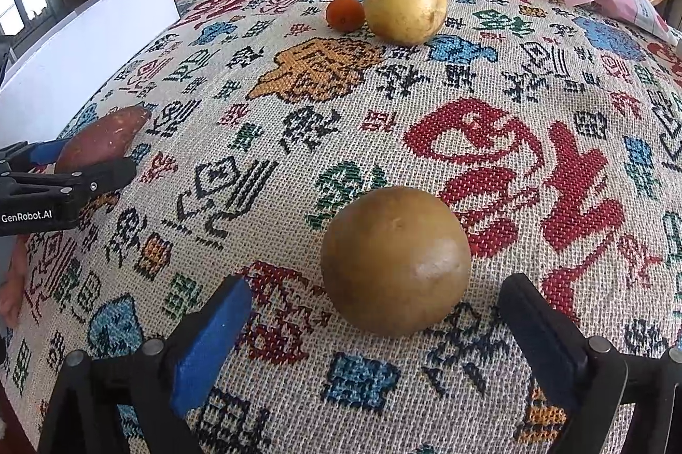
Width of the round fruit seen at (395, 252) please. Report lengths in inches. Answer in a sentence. In reality, the round fruit seen at (395, 252) is 1.7 in wide.
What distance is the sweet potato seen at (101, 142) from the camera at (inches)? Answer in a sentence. In camera coordinates, the sweet potato seen at (101, 142) has a depth of 5.9 in.
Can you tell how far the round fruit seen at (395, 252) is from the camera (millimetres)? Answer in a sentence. The depth of the round fruit seen at (395, 252) is 83 mm.
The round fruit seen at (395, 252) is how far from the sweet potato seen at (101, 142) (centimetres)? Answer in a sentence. The sweet potato seen at (101, 142) and the round fruit seen at (395, 252) sit about 20.0 cm from each other.
